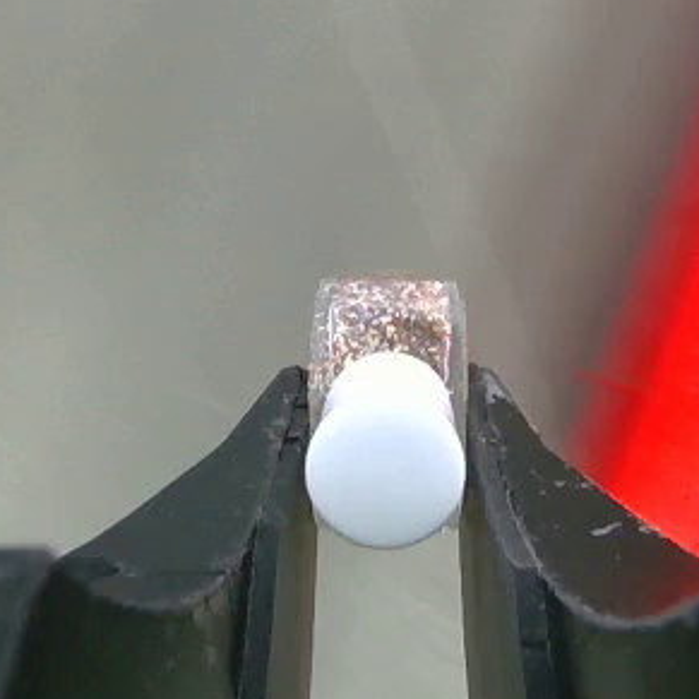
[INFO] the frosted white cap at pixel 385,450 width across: 1.7 cm
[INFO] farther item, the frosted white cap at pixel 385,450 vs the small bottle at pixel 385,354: the small bottle
